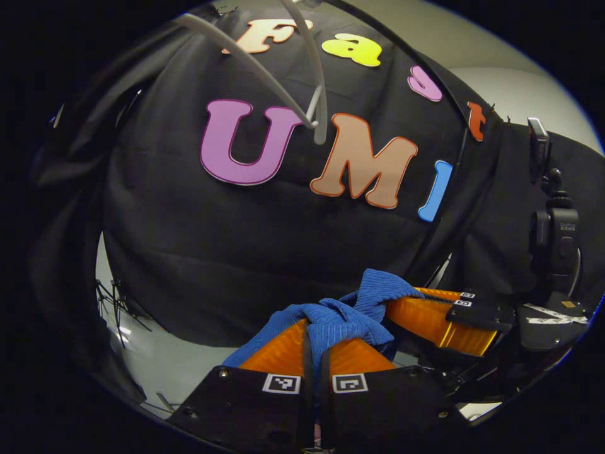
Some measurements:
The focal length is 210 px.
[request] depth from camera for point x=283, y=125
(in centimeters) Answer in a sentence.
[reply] From the lens, point x=283, y=125 is about 49.9 cm away.
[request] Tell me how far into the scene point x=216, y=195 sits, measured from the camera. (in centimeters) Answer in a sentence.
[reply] Point x=216, y=195 lies at roughly 55.5 cm from the camera.
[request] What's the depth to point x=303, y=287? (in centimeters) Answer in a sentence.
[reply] The distance from the camera to point x=303, y=287 is 71.6 cm.
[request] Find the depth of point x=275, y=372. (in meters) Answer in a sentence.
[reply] The distance between the lens and point x=275, y=372 is 0.072 m.
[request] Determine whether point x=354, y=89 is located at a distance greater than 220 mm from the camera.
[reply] yes
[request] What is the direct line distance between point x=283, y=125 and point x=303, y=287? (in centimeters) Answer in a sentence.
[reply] distance from point x=283, y=125 to point x=303, y=287 is roughly 61.9 cm
